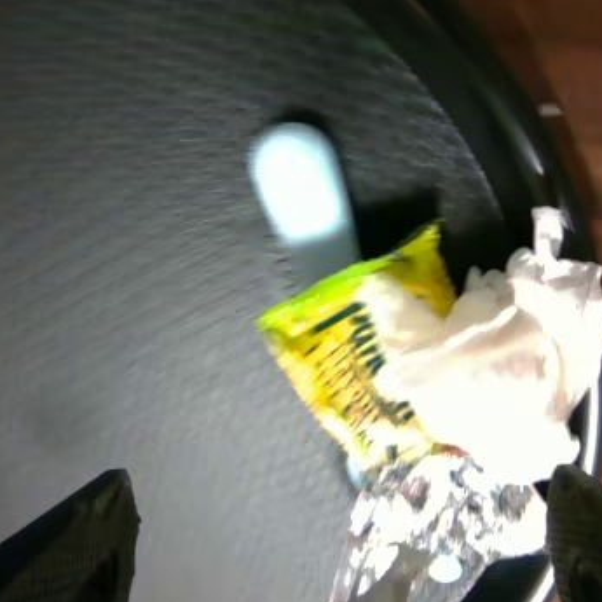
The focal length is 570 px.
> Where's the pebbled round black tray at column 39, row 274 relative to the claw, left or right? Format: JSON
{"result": "left"}
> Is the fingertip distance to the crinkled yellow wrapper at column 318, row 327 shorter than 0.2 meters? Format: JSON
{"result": true}
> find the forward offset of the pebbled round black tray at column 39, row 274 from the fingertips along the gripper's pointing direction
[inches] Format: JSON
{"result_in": 3.7}
